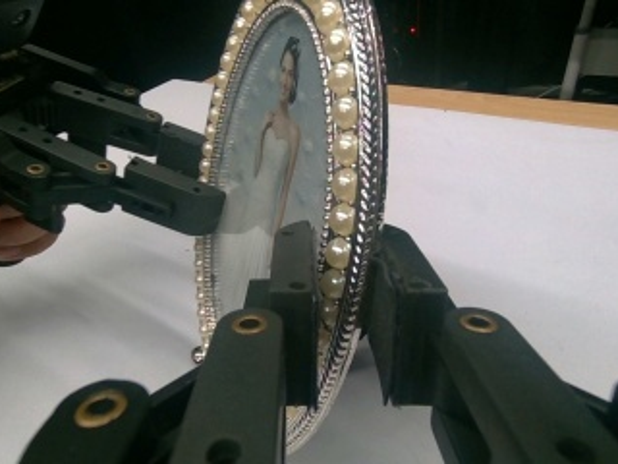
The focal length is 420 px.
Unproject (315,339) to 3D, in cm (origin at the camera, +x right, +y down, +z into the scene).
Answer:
(0.1, 2.0, 7.8)

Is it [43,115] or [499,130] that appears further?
[499,130]

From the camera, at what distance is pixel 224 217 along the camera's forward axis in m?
0.18

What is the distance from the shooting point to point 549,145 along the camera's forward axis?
336 mm

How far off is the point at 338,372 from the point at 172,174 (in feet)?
0.37

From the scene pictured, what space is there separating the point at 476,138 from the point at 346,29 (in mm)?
304

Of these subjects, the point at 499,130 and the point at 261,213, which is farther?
the point at 499,130

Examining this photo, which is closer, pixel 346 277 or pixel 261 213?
pixel 346 277

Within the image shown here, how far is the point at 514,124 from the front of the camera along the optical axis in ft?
1.22

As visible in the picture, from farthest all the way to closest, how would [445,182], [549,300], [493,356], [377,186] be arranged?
1. [445,182]
2. [549,300]
3. [377,186]
4. [493,356]

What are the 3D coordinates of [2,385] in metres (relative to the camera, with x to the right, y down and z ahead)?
(-0.162, 0.081, 0.217)

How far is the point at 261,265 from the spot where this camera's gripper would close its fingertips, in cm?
4.6

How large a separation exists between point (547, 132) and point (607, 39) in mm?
1476

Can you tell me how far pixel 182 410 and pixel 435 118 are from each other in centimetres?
38.3

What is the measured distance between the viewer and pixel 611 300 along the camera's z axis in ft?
0.70

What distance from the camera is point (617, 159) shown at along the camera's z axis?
31.2 cm

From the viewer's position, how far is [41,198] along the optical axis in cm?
15.4

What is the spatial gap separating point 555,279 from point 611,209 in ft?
0.27

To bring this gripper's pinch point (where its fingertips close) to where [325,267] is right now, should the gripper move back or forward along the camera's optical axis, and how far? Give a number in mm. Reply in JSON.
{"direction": "back", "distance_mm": 20}

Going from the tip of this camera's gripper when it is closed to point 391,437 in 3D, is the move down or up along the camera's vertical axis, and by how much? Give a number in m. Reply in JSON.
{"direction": "down", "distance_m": 0.079}

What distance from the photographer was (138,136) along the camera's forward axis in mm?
203

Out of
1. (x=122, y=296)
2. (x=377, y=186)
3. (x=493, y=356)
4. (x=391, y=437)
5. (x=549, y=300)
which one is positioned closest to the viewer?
(x=493, y=356)

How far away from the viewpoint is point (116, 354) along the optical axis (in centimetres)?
22.4

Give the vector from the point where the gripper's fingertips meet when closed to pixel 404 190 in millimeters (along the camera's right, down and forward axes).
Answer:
(64, -37, 200)

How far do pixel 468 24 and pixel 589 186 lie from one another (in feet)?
5.13

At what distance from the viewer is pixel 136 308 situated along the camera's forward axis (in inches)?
9.85

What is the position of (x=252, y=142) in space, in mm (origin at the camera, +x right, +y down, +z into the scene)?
(-22, -35, 162)
